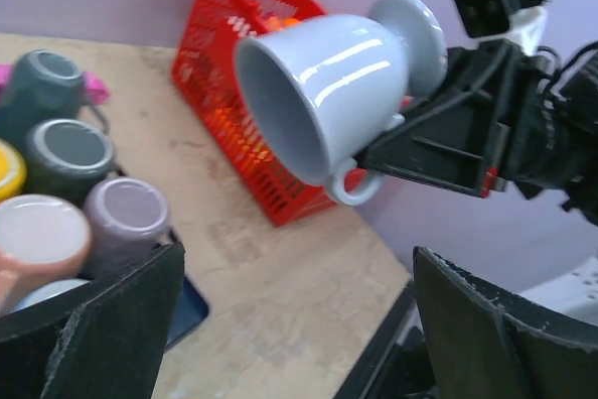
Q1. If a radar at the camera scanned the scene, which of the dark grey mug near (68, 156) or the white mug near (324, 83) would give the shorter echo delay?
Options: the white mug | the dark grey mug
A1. the white mug

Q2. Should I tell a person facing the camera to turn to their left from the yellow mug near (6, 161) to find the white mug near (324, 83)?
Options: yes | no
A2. yes

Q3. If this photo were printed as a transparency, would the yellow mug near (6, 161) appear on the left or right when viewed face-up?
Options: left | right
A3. left

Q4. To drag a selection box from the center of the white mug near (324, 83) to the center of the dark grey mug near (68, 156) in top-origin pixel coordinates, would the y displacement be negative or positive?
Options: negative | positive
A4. positive

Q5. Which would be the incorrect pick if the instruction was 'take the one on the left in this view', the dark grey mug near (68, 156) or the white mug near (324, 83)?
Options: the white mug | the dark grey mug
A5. the white mug

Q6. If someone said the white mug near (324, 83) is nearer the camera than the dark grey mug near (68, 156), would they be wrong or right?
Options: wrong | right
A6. right

